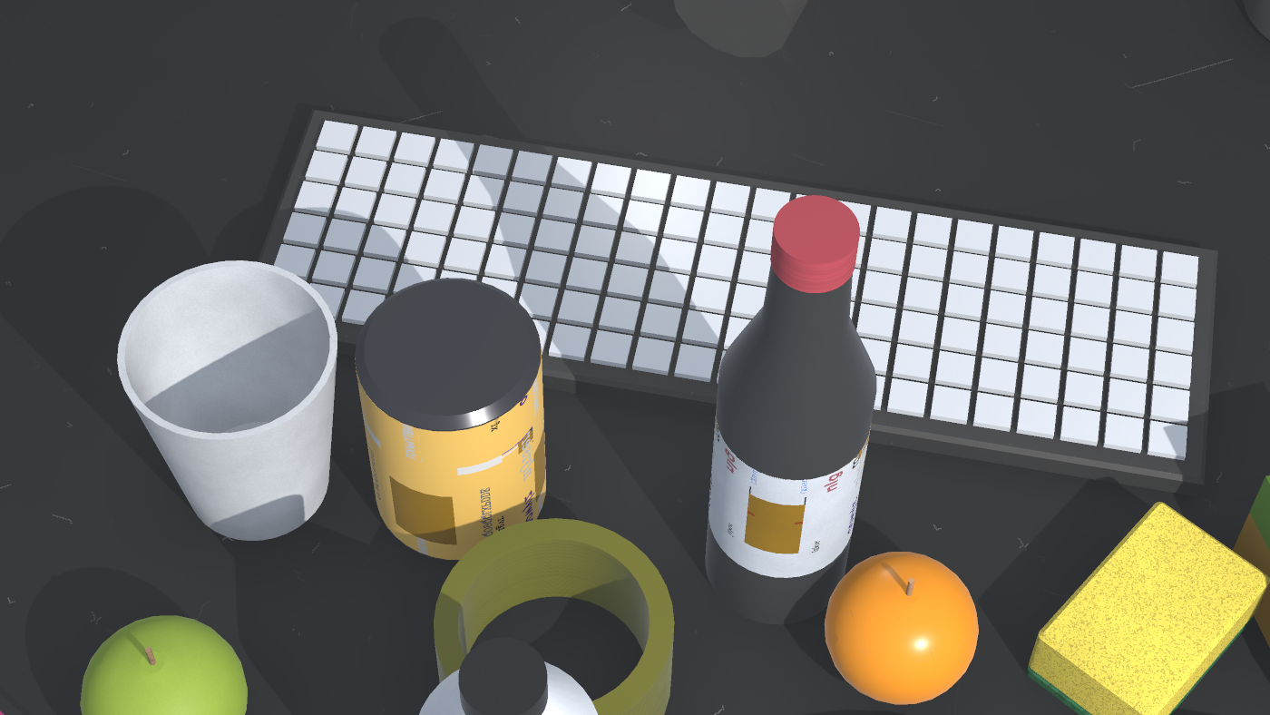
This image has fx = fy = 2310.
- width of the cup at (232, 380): 8.3cm
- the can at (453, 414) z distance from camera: 89.5cm
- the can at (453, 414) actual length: 11.6cm
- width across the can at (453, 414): 7.2cm
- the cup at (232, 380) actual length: 11.8cm
